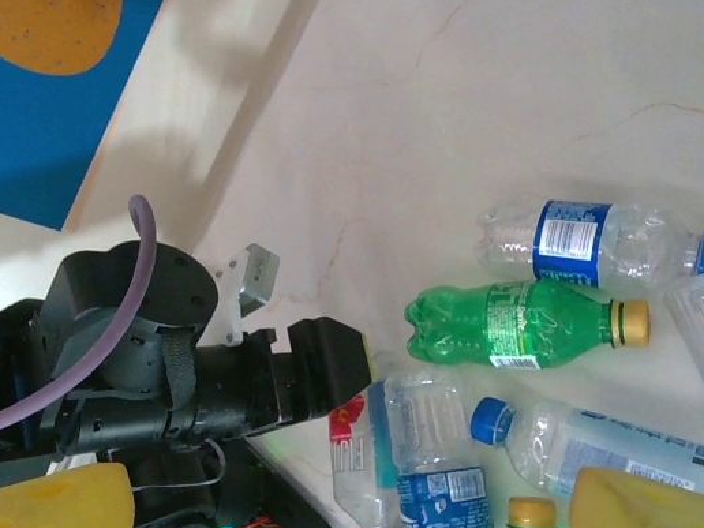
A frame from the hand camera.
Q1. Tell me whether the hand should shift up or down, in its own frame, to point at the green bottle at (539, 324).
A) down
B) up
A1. A)

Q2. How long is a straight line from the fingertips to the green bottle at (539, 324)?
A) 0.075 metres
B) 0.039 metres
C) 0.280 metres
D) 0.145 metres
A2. C)

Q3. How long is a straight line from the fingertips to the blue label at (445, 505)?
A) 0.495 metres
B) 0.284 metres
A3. B)

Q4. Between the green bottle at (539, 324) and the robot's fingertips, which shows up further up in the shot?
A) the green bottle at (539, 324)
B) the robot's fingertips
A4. A)

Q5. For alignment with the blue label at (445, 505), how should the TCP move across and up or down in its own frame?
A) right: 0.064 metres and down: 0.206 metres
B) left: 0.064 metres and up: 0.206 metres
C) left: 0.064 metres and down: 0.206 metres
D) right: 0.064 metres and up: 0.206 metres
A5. A)

